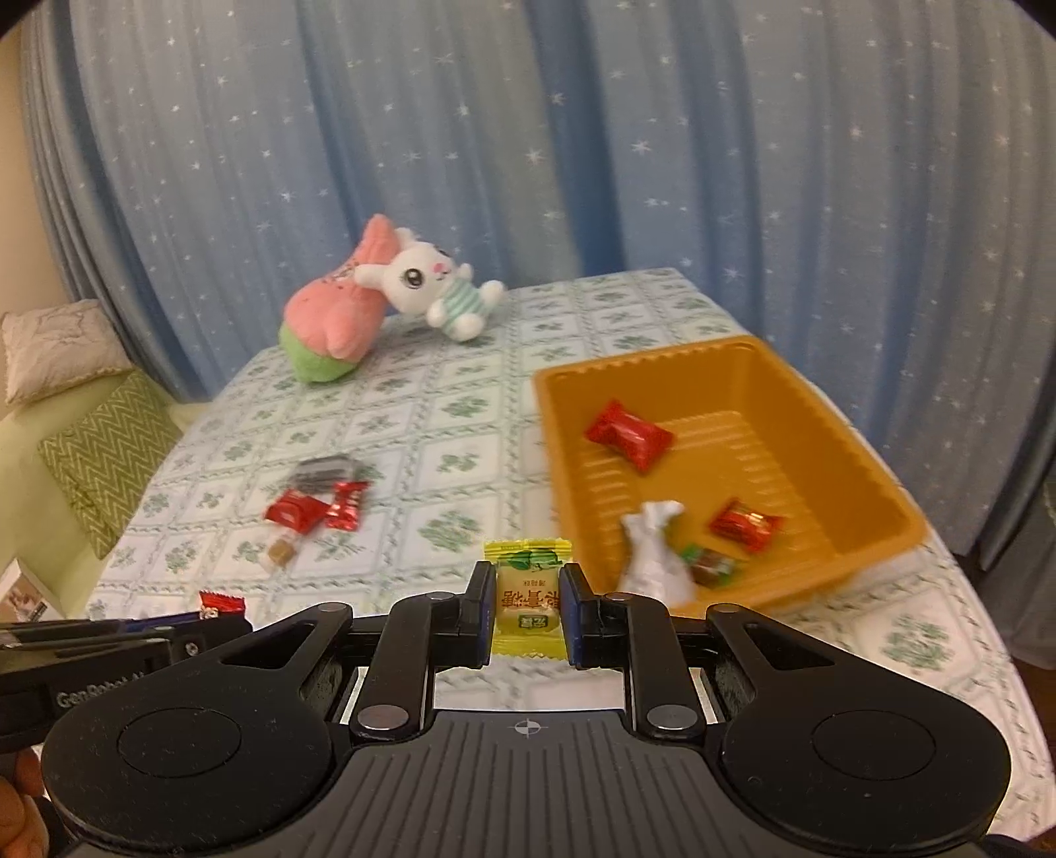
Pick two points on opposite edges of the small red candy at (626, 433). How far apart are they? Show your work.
Actual span ≈ 6.3 cm
Endpoints: (598, 415), (660, 455)
Apparent span = √((660 - 598)² + (455 - 415)²) = 74 px
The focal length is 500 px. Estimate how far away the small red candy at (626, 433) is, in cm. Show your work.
Depth = focal length · actual span / apparent span = 500 · 6.3 / 74 = 42.6 cm
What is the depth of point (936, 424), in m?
0.885
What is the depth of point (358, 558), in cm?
37.9
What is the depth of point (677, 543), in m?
0.333
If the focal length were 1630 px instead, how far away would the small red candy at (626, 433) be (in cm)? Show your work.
Depth = focal length · actual span / apparent span = 1630 · 6.3 / 74 = 138.8 cm
